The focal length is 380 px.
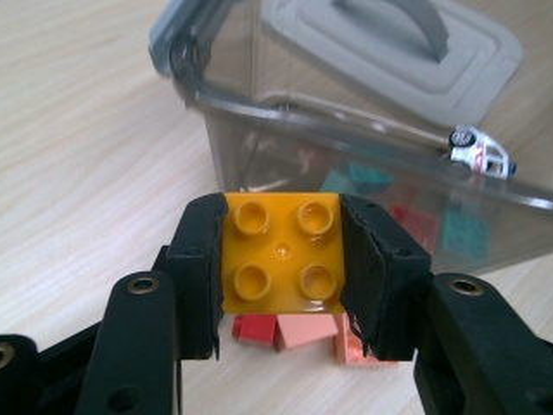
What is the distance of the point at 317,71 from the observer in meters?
0.355

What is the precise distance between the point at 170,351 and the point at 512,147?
37.0 centimetres

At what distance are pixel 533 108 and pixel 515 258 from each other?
221mm

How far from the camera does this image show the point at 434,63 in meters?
0.364

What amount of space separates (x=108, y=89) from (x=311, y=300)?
0.971ft

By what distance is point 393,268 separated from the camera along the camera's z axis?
0.077 metres

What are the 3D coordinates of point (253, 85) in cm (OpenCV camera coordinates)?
(-2.0, -10.3, 31.7)

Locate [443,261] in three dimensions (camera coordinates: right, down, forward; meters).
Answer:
(0.106, 0.035, 0.248)

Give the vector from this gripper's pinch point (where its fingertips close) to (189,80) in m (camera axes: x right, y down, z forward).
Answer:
(-0.039, -0.063, 0.047)

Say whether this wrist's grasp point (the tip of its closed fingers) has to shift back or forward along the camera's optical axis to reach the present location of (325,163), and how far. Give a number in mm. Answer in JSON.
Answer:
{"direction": "forward", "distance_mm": 70}

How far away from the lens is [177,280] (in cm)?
7.5

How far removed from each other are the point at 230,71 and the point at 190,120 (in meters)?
0.082

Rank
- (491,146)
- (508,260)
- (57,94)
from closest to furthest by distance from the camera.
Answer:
(508,260), (491,146), (57,94)

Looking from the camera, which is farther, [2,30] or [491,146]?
[2,30]

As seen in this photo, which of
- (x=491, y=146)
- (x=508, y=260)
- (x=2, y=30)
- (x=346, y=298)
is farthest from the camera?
(x=2, y=30)

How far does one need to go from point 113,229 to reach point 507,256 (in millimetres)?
249

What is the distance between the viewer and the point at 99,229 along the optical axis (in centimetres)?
25.9

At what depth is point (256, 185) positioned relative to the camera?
233 millimetres

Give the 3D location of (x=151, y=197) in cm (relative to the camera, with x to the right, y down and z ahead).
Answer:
(-9.4, -0.7, 27.5)

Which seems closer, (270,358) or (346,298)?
(346,298)

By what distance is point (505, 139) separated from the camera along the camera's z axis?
0.345 metres

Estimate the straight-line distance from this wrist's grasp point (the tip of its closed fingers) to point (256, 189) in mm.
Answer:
126

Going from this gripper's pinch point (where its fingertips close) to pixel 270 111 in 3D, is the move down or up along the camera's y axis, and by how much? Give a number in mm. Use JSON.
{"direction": "up", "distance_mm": 48}

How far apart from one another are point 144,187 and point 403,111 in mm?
230

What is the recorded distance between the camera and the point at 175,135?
30.3 cm

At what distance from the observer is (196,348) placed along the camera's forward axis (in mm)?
77
